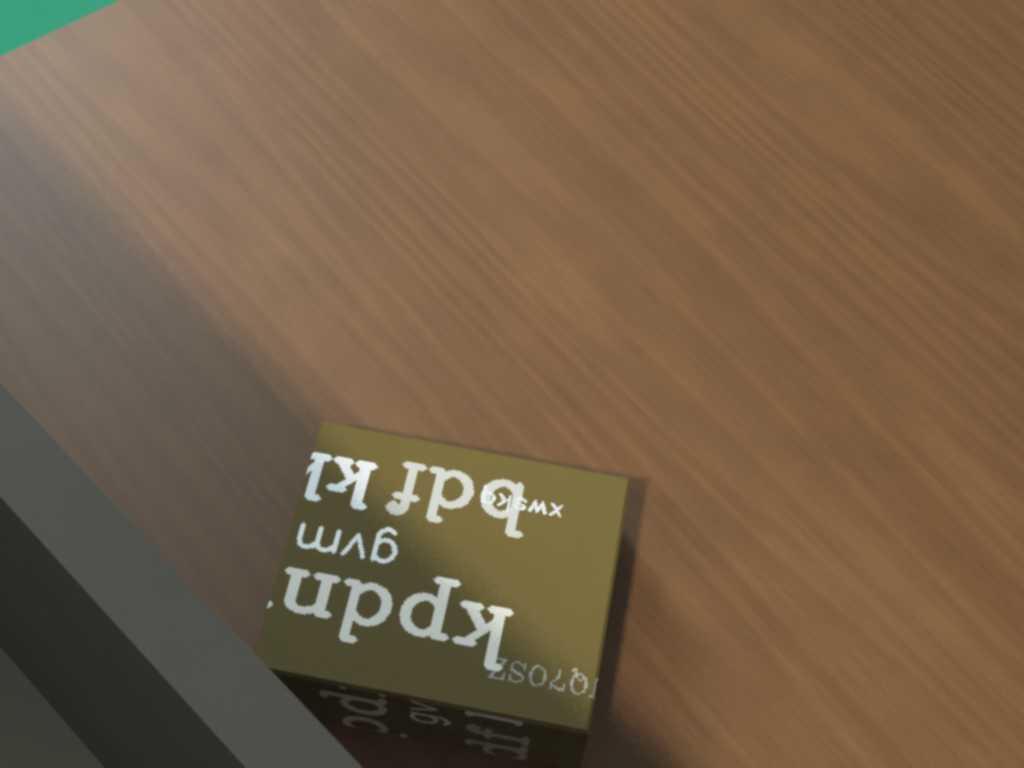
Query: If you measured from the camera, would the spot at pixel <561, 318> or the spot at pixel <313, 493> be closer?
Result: spot at pixel <313, 493>
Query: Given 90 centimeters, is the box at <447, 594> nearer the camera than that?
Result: yes
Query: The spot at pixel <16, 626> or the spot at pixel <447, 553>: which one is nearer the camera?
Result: spot at pixel <16, 626>
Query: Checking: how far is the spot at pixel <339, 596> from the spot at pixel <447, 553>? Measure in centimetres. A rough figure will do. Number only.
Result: 3
